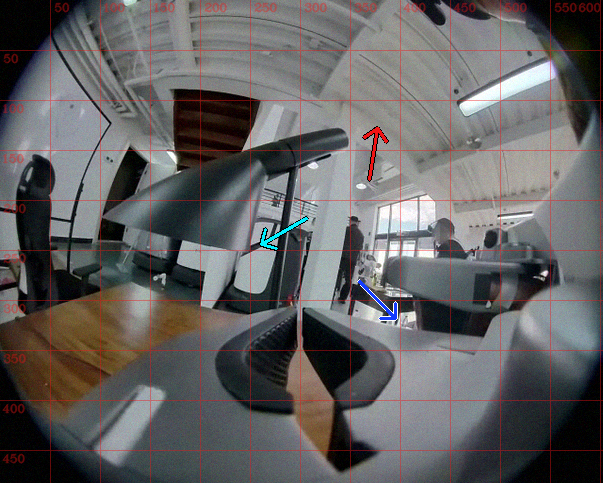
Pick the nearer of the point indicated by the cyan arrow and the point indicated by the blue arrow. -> The point indicated by the cyan arrow
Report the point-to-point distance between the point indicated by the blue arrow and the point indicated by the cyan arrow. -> 207cm
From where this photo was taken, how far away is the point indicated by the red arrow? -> 150cm
